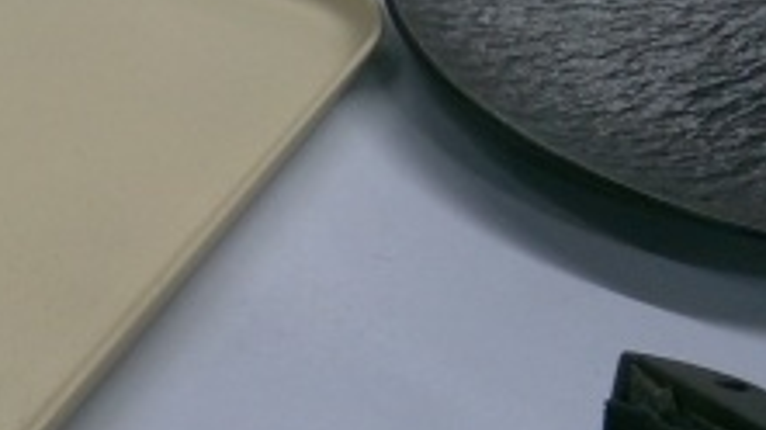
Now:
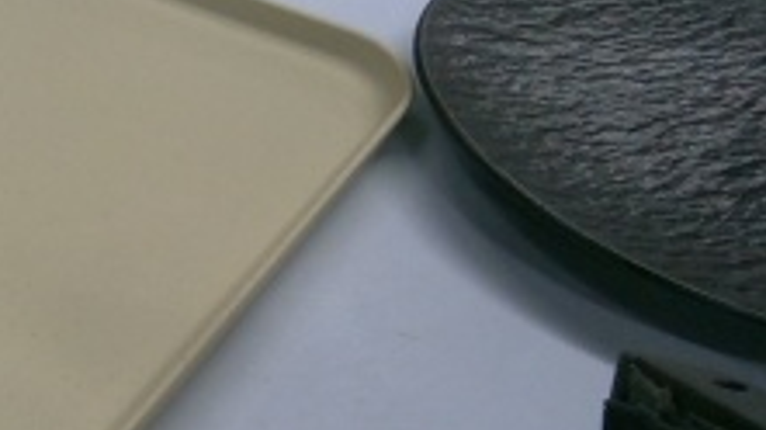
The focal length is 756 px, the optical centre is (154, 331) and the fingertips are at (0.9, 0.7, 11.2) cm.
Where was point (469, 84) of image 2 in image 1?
[439, 16]
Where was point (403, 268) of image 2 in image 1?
[376, 194]
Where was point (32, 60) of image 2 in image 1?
[4, 11]
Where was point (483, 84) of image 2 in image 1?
[453, 16]
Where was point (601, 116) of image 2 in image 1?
[570, 44]
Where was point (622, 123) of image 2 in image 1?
[590, 50]
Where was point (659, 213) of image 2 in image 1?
[626, 133]
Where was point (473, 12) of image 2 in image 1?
out of view
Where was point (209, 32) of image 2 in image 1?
out of view
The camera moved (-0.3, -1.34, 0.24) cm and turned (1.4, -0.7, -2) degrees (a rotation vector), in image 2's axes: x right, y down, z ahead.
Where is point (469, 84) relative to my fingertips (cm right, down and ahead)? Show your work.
In image 1: (439, 16)
Lens distortion: small
Corrected for the turn = (439, 16) rotated by (-1.4, 0.7, 2) degrees = (457, 46)
Shift in y = 46 − 84 = -38 px
Pixels from centre = 46 − 331 = -285 px
Depth = (focal length × move down − pixels from centre × move ahead) / shift = (756 × (-1.34) − (-285) × 0.24) / (-38) = (-1013.04 − (-68.4)) / (-38) = -944.64 / (-38) = 24.9 cm
Right of the camera = (x − centre x) × depth / focal length = (469 − 154) × 24.9 / 756 = 10.4 cm
Down from the camera = (y − centre y) × depth / focal length = (84 − 331) × 24.9 / 756 = -8.1 cm
Offset = (right, down, depth) − fingertips = (10.4, -8.1, 24.9) − (0.9, 0.7, 11.2) = (9.5, -8.8, 13.7) cm
Between the fingers? no
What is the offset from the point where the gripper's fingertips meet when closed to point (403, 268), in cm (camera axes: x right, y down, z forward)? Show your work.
In image 1: (376, 194)
Lens distortion: small
Corrected for the turn = (376, 194) rotated by (-1.4, 0.7, 2) degrees = (389, 220)
Shift in y = 220 − 268 = -48 px
Pixels from centre = 220 − 331 = -111 px
Depth = (focal length × move down − pixels from centre × move ahead) / shift = (756 × (-1.34) − (-111) × 0.24) / (-48) = (-1013.04 − (-26.64)) / (-48) = -986.4 / (-48) = 20.6 cm
Right of the camera = (x − centre x) × depth / focal length = (403 − 154) × 20.6 / 756 = 6.8 cm
Down from the camera = (y − centre y) × depth / focal length = (268 − 331) × 20.6 / 756 = -1.7 cm
Offset = (right, down, depth) − fingertips = (6.8, -1.7, 20.6) − (0.9, 0.7, 11.2) = (5.9, -2.4, 9.4) cm
Between the fingers? no
